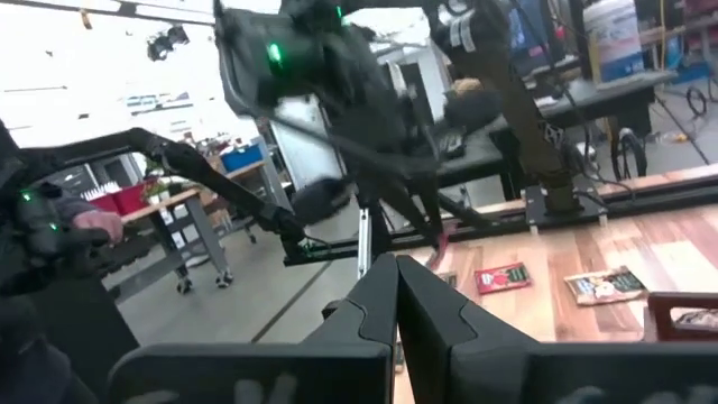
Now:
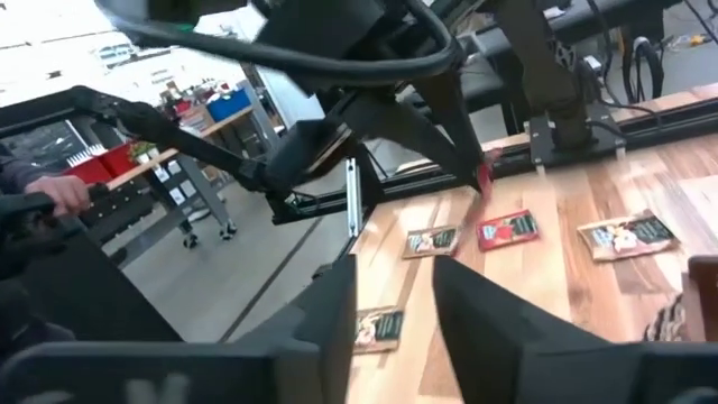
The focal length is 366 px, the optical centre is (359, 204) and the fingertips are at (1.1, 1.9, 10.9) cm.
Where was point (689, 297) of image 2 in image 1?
[648, 325]
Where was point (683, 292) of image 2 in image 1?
[644, 322]
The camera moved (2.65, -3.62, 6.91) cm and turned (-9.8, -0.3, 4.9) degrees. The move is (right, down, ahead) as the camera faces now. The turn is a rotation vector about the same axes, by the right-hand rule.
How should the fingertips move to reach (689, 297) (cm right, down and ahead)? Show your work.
Match in image 1: (648, 325)
Lens distortion: small
Corrected for the turn = (648, 325) rotated by (9.8, 0.3, -4.9) degrees = (647, 235)
Shift in y = 235 - 297 = -62 px
Pixels from centre = 235 - 204 = 31 px
Depth = (focal length · move down - pixels from centre · move ahead) / shift = (366 · (-3.62) - 31 · 6.91) / (-62) = (-1324.92 - 214.21) / (-62) = -1539.13 / (-62) = 24.8 cm
Right of the camera ≈ 22.6 cm
Down from the camera ≈ 6.4 cm
From the fingertips = (right, down, depth) - fingertips = (22.6, 6.4, 24.8) - (1.1, 1.9, 10.9) = (21.5, 4.5, 13.9) cm
Between the fingers? no
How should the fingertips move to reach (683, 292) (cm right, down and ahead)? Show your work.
Match in image 1: (644, 322)
Lens distortion: small
Corrected for the turn = (644, 322) rotated by (9.8, 0.3, -4.9) degrees = (644, 233)
Shift in y = 233 - 292 = -59 px
Pixels from centre = 233 - 204 = 29 px
Depth = (focal length · move down - pixels from centre · move ahead) / shift = (366 · (-3.62) - 29 · 6.91) / (-59) = (-1324.92 - 200.39) / (-59) = -1525.31 / (-59) = 25.9 cm
Right of the camera ≈ 23.2 cm
Down from the camera ≈ 6.3 cm
From the fingertips = (right, down, depth) - fingertips = (23.2, 6.3, 25.9) - (1.1, 1.9, 10.9) = (22.1, 4.4, 15.0) cm
Between the fingers? no
